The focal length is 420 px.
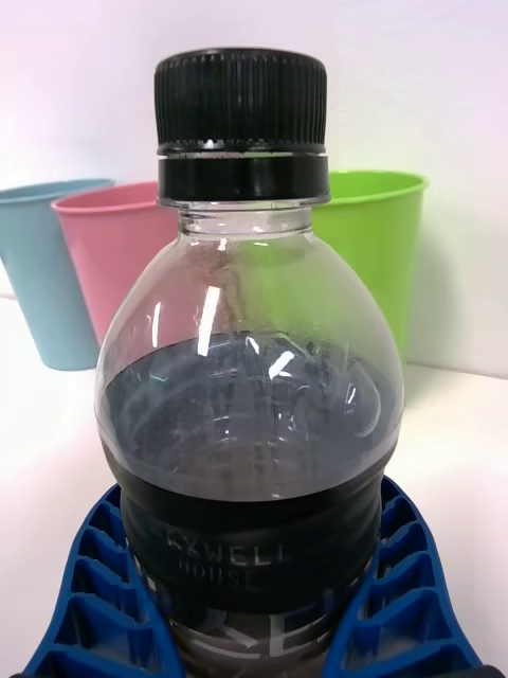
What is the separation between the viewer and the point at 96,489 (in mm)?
359

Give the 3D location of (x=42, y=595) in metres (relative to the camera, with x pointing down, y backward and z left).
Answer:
(0.172, -0.279, 0.140)

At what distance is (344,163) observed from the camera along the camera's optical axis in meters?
0.423

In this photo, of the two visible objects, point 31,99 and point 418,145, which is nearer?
point 418,145

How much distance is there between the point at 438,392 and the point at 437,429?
0.062 meters

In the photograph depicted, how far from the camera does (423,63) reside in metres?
0.356

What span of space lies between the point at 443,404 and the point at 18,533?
0.402 metres

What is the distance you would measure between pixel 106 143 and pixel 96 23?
128mm

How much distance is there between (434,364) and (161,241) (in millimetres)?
333

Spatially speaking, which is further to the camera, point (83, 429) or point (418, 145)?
point (83, 429)

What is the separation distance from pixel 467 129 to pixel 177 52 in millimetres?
313

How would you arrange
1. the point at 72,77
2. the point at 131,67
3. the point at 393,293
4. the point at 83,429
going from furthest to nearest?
the point at 72,77
the point at 131,67
the point at 83,429
the point at 393,293

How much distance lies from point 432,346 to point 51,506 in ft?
1.358

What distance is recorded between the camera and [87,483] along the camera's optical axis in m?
0.366

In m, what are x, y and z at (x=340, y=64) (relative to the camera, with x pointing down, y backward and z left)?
(-0.260, -0.385, -0.085)

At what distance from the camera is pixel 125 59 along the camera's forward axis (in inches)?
18.95

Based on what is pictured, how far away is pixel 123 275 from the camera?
0.368 m

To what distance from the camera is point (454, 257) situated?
0.414 metres

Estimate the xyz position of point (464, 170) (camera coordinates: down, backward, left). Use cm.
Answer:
(-15.8, -37.7, -19.6)

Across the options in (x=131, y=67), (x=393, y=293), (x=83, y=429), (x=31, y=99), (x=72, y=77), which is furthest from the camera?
(x=31, y=99)

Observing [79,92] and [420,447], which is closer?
[420,447]

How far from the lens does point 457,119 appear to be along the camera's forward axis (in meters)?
0.363

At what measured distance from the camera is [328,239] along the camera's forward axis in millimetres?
293
